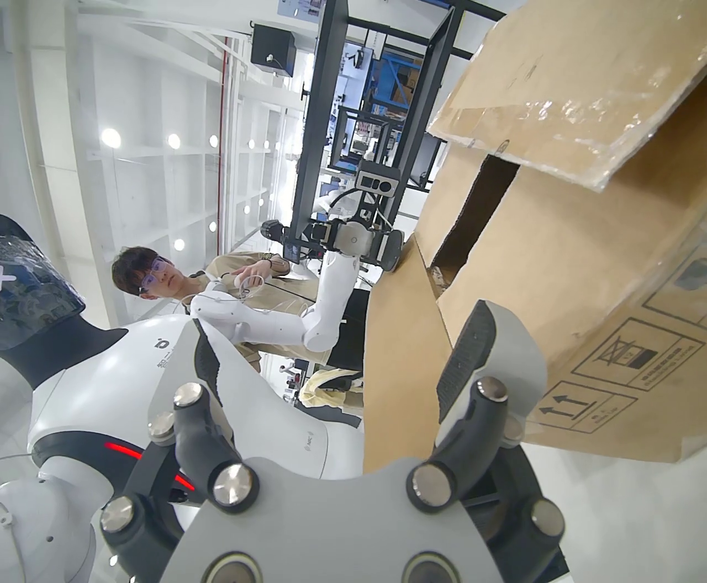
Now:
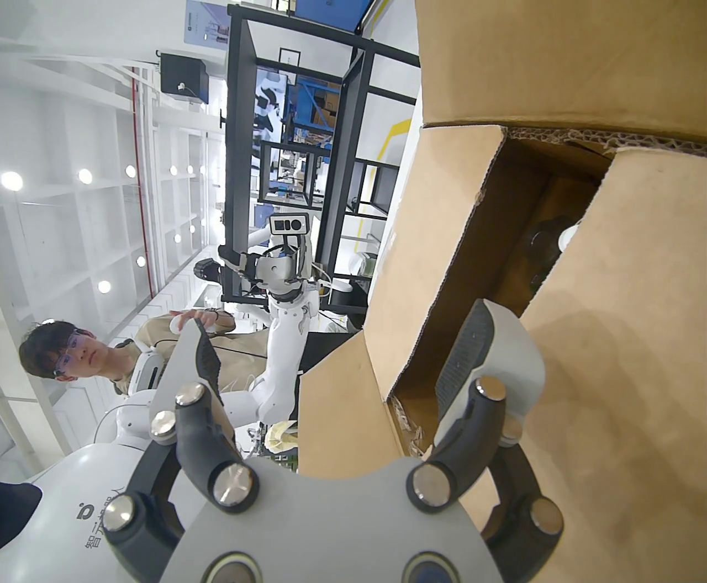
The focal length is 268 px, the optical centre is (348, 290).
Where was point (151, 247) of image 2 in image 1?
[223, 214]
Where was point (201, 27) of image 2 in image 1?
[294, 0]
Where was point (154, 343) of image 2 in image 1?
[221, 275]
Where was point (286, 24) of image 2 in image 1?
out of view
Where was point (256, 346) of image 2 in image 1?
[307, 290]
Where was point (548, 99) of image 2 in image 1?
out of view
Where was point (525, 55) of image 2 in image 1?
out of view
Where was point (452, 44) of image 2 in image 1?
out of view
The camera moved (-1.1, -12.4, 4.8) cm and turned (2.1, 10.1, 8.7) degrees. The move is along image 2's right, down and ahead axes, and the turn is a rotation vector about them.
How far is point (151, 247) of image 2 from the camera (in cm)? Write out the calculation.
Match in image 1: (223, 214)
Lens distortion: small
With the camera's turn undone = (223, 214) rotated by (-2.1, -10.1, -8.7) degrees = (150, 242)
Disparity in y = 242 − 247 = -5 px, too small to triangulate
Estimated depth ≈ 477.3 cm
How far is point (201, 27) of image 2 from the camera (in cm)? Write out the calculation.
Match in image 1: (294, 0)
Lens distortion: too large to triangulate
Estimated depth ≈ 266.9 cm
